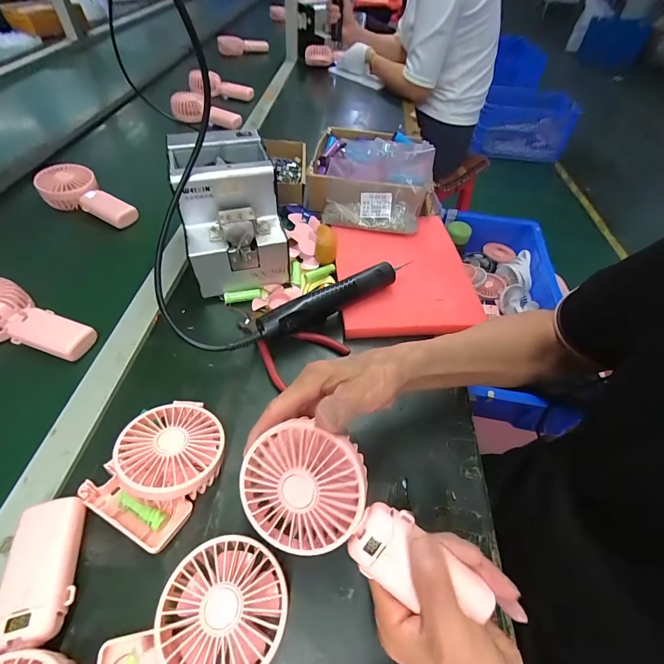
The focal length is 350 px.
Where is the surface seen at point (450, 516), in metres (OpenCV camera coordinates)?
(0.111, 0.173, 0.325)

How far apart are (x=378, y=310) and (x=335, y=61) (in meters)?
1.009

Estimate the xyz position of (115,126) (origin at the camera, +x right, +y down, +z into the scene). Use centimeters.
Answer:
(-82.3, -78.0, 131.3)

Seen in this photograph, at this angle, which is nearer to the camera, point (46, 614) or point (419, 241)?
point (46, 614)

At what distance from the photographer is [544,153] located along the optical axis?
73.49 inches

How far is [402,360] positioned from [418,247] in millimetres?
275

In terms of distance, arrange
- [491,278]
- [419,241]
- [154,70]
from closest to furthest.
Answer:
[419,241] < [491,278] < [154,70]

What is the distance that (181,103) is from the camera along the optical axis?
81.1cm

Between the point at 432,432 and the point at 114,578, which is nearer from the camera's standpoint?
the point at 114,578

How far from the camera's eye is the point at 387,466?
1.154 ft

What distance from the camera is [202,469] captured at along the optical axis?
29.8cm

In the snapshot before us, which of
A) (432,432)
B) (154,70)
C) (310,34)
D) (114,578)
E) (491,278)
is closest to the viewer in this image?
(114,578)

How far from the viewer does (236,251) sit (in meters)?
0.437

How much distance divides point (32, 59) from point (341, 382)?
61.20 inches

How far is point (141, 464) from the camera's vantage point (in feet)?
0.940

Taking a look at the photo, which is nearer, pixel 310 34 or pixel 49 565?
pixel 49 565

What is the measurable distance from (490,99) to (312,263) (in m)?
1.739

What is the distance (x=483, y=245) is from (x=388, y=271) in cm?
58.6

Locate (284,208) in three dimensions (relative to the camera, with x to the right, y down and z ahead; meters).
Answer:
(-0.081, -0.213, 0.594)

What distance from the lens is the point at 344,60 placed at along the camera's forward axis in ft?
3.431

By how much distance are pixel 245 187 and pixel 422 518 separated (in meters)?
0.420

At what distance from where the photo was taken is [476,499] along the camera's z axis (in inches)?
13.17

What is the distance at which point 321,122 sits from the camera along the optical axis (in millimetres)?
929
